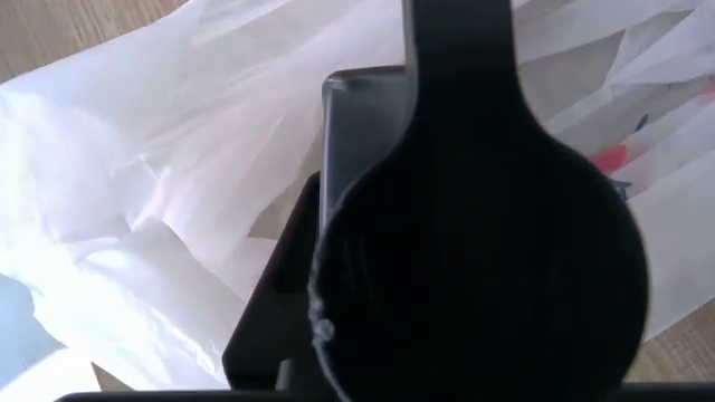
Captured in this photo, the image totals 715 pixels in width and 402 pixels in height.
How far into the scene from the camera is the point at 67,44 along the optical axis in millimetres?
221

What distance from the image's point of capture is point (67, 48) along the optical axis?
221mm

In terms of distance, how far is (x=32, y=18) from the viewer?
0.748ft

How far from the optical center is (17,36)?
0.743 feet

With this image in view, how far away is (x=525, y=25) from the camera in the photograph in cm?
18.5

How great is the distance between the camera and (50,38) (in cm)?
22.3
